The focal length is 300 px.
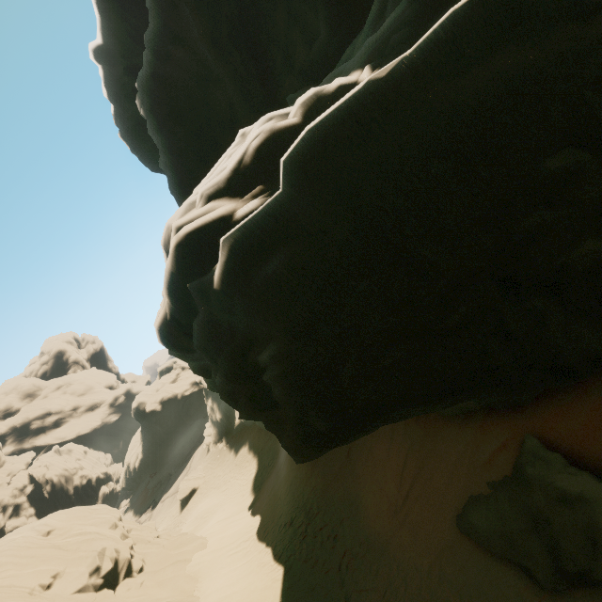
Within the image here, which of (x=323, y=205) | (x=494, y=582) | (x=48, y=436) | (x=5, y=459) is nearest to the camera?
(x=323, y=205)

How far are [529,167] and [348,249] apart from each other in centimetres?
276

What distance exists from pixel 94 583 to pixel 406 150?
23.2m

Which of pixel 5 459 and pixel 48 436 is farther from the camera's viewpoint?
pixel 48 436

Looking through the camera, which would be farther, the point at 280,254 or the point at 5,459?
the point at 5,459

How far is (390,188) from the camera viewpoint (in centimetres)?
445

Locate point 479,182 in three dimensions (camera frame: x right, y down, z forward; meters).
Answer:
(2.58, -1.71, 4.36)

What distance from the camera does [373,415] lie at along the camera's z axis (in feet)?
20.8

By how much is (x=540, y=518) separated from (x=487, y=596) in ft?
6.94

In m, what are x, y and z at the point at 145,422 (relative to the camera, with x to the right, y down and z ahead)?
(-24.08, 18.84, 46.56)

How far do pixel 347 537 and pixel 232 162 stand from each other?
504 inches

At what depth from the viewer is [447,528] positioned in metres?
7.70

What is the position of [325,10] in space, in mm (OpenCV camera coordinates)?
(1329, -15470, 16047)

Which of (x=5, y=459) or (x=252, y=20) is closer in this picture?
(x=252, y=20)

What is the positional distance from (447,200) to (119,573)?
2314 centimetres

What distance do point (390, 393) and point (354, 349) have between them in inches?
54.3

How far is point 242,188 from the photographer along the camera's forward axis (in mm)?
6844

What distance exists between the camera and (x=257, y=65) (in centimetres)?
1769

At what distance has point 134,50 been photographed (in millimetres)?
37406

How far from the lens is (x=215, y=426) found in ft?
119

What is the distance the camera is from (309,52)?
19.8 meters

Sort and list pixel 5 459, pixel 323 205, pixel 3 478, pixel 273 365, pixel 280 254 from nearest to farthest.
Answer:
pixel 323 205
pixel 280 254
pixel 273 365
pixel 3 478
pixel 5 459

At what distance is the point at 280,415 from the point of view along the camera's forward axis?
22.6ft
